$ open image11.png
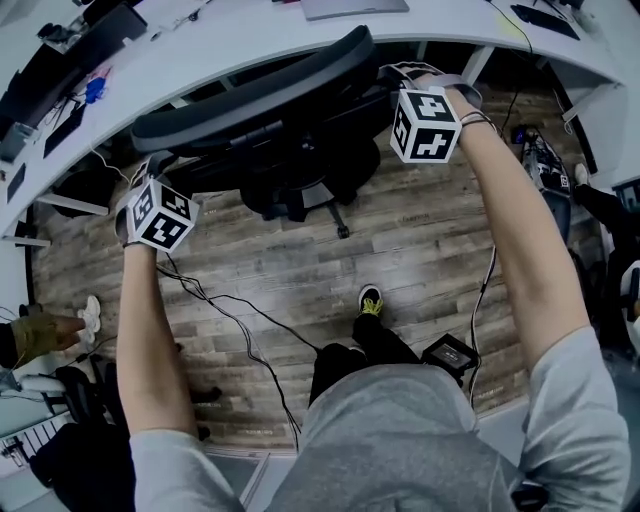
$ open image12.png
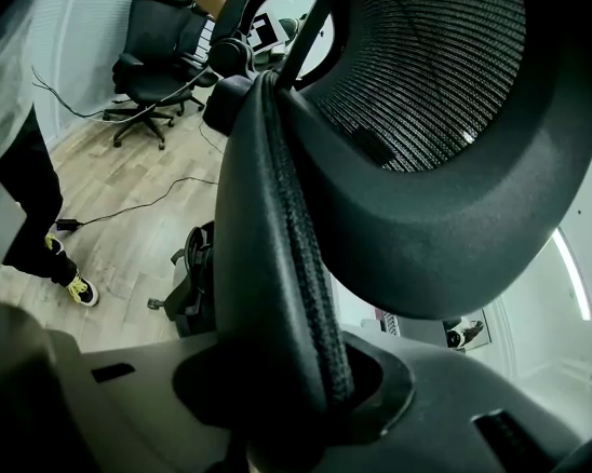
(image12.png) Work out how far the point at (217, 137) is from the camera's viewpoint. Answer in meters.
1.61 m
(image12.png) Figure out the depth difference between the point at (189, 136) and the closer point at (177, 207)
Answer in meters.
0.32 m
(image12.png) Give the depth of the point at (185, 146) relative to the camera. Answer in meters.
1.24 m
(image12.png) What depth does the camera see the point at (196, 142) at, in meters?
1.35 m
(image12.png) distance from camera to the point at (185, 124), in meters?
1.33 m
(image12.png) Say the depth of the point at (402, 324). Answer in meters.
0.72 m
